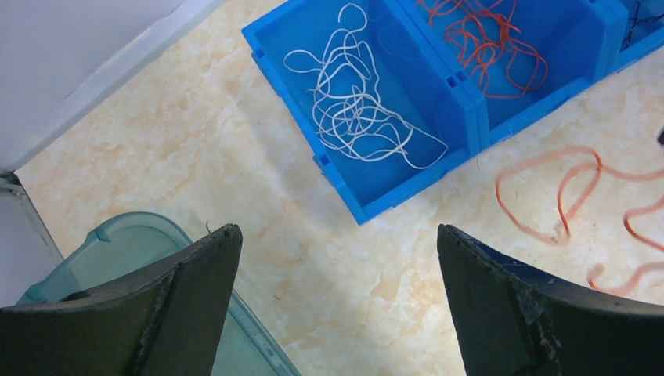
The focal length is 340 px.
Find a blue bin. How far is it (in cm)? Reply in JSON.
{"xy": [423, 90], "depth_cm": 37.8}
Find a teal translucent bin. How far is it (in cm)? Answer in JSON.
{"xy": [139, 236], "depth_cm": 38.0}
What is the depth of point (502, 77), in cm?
42.3
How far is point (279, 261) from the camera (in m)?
0.425
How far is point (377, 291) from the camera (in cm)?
40.4
